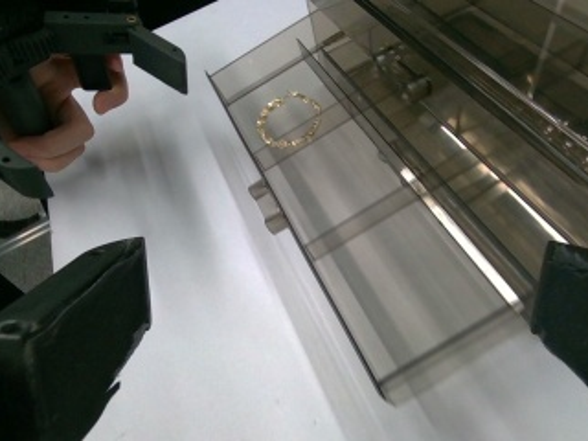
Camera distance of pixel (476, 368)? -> 19.1cm
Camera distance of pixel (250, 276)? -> 24.8cm
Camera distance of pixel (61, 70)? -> 26.4cm
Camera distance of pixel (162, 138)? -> 33.9cm
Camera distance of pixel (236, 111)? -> 33.3cm
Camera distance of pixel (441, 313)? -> 20.8cm
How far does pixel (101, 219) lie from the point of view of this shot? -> 30.8cm
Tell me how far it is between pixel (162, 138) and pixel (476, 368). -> 28.6cm
